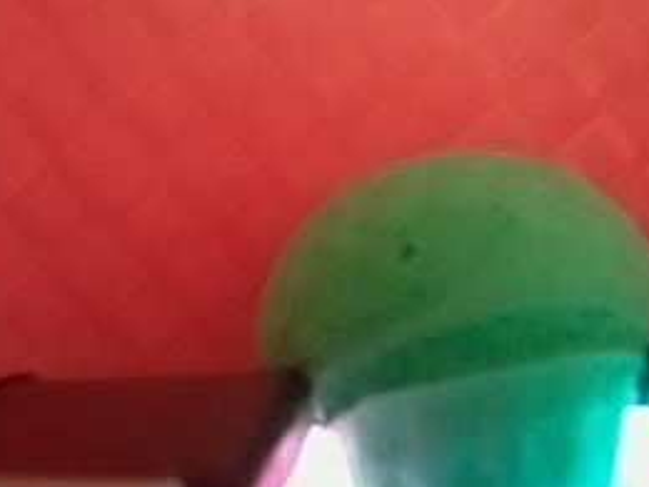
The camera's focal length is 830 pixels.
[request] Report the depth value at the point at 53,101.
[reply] About 0.099 metres
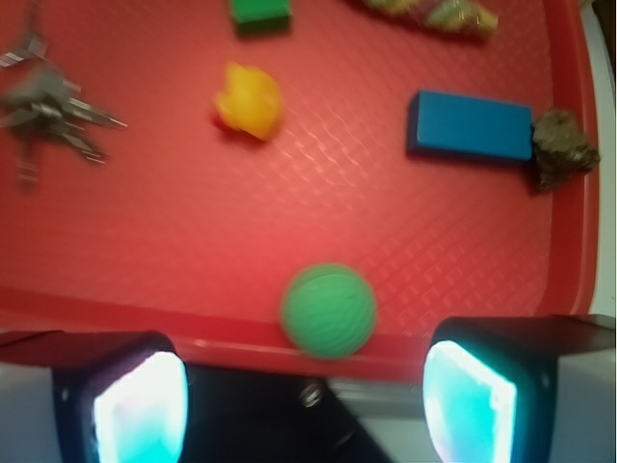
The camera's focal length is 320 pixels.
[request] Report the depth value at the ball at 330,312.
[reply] About 0.136 metres
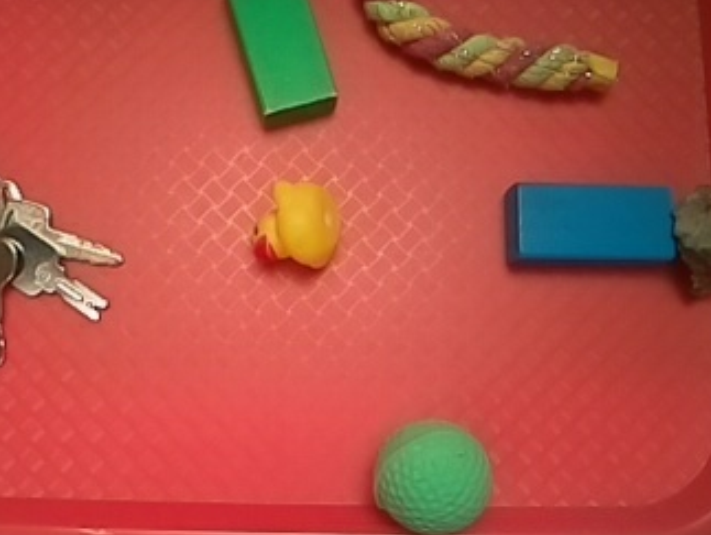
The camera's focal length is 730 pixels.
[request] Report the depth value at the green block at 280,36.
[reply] About 0.298 metres
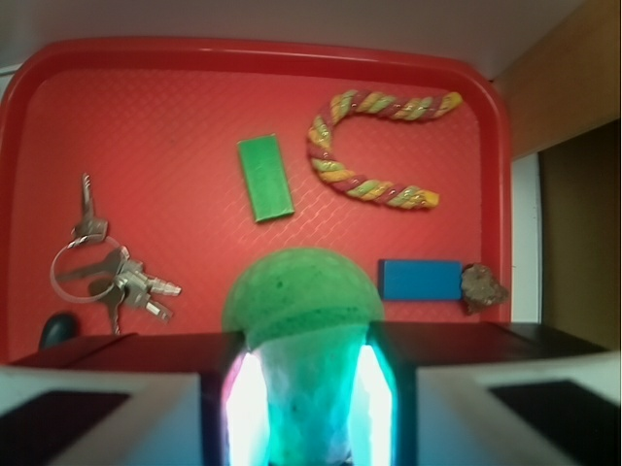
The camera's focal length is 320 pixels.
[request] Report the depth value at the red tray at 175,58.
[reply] About 0.250 metres
